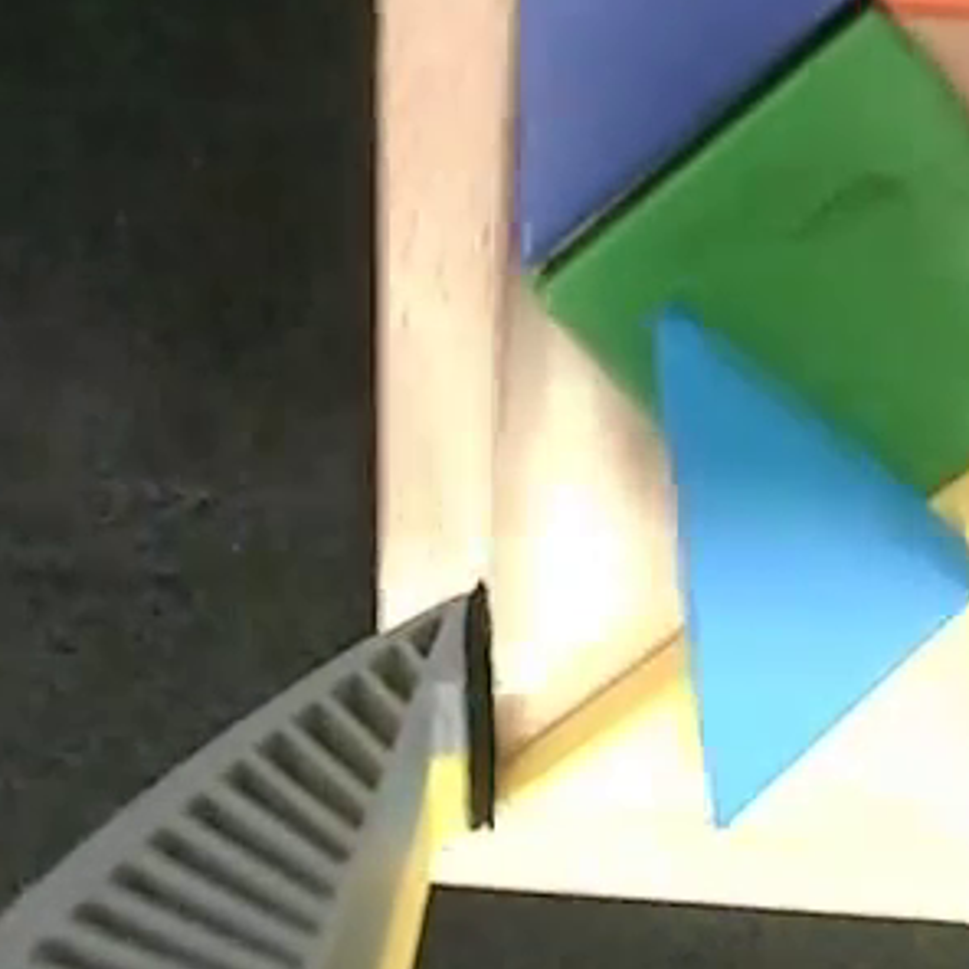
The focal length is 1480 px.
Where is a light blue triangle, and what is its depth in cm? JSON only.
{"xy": [790, 548], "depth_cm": 11.8}
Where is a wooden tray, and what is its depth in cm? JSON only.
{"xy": [430, 135], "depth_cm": 11.5}
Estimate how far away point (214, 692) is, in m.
0.144
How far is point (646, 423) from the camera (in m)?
0.129
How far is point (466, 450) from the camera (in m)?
0.126
